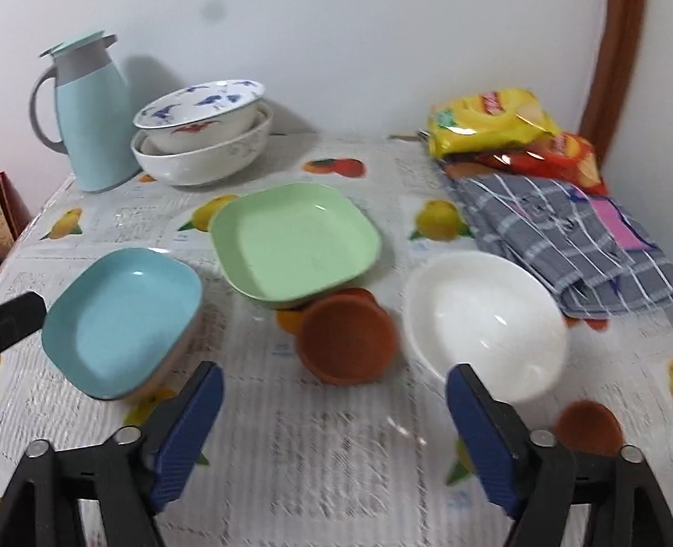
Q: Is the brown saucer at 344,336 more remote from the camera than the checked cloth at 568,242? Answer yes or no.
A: No
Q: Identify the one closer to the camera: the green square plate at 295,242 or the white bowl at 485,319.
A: The white bowl
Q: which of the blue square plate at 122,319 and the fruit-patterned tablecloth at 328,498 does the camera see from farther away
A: The blue square plate
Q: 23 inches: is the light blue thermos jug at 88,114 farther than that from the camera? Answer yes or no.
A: No
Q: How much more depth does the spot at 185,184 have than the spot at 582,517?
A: About 9.0 inches
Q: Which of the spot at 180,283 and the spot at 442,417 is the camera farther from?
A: The spot at 180,283
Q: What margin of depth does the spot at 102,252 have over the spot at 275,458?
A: About 4.9 inches
